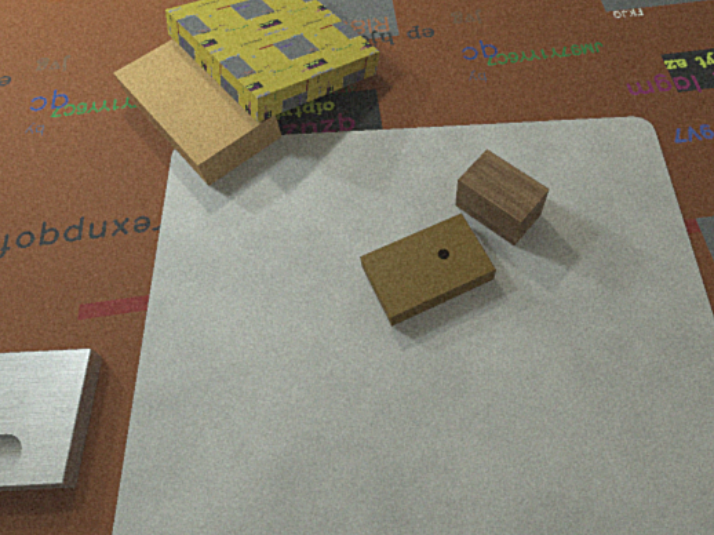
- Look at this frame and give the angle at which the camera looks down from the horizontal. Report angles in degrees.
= 64
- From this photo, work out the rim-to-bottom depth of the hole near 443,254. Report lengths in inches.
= 0.5
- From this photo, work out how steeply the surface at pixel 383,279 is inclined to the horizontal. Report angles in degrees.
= 0
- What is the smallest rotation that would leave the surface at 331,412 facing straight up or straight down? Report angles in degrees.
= 0
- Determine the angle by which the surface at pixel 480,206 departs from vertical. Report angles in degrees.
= 0
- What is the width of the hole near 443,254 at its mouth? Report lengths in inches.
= 0.3
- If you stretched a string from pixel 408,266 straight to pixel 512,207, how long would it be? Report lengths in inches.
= 3.0
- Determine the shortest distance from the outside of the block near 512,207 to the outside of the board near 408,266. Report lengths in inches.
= 0.4
